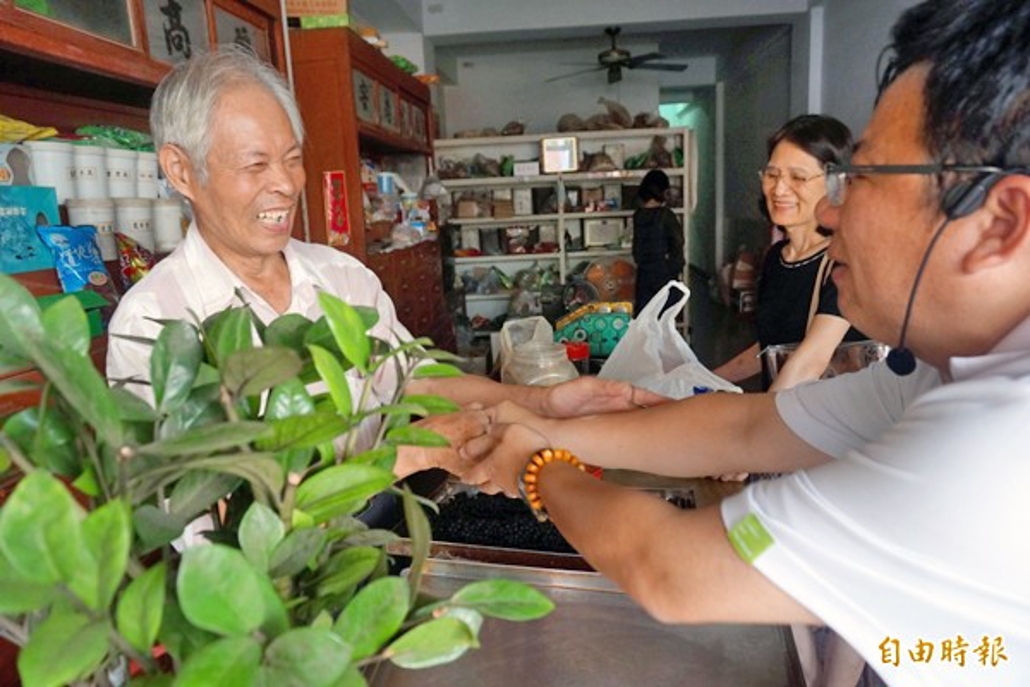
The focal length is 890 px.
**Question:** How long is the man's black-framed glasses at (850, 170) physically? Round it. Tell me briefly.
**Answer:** Probably 7 in.

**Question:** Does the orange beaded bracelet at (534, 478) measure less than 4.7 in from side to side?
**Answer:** Yes.

